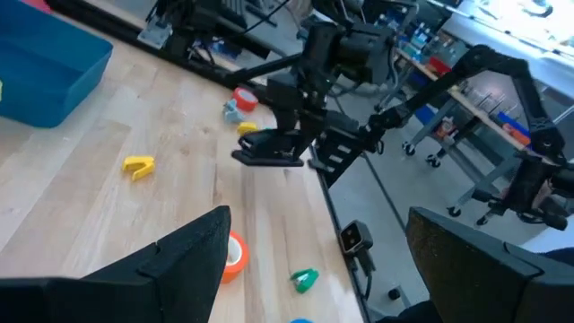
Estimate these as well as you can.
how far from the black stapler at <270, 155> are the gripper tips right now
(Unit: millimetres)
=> 316mm
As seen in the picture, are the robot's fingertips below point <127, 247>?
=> no
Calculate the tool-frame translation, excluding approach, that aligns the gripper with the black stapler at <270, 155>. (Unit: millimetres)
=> left 39mm, then down 76mm
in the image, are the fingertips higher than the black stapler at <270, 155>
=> no
